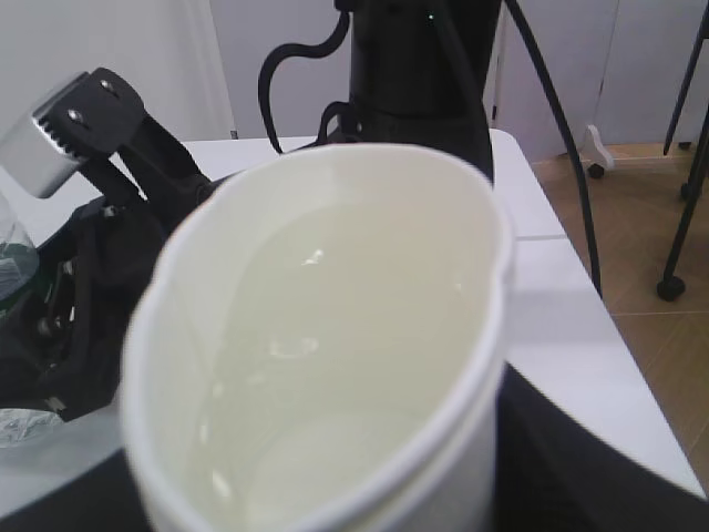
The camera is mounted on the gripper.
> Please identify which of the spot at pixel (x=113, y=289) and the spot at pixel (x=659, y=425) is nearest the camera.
spot at pixel (x=113, y=289)
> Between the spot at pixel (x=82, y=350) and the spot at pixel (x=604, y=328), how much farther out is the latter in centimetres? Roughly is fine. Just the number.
10
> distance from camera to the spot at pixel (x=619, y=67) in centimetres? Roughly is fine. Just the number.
167
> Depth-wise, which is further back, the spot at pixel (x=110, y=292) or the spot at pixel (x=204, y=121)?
spot at pixel (x=204, y=121)
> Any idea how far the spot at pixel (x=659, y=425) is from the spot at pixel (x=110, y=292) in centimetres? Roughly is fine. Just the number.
25
